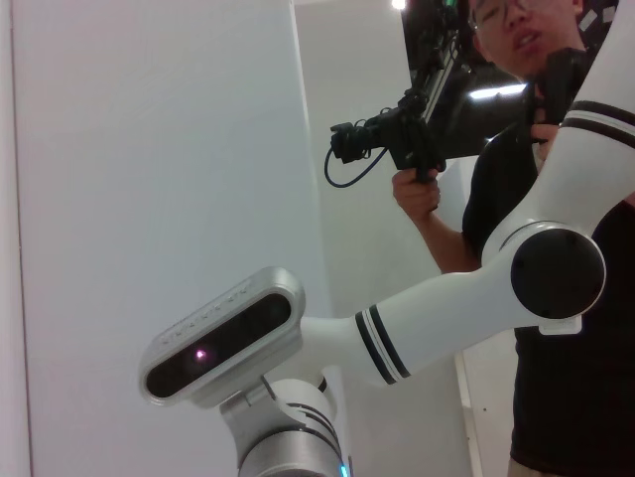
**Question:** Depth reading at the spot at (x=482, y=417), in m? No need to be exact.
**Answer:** 1.6

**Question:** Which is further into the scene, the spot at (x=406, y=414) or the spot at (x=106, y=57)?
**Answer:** spot at (x=406, y=414)

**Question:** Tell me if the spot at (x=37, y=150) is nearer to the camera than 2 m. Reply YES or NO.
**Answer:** YES

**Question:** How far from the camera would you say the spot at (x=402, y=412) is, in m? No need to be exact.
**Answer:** 1.5

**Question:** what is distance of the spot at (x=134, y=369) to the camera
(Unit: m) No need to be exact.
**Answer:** 0.8

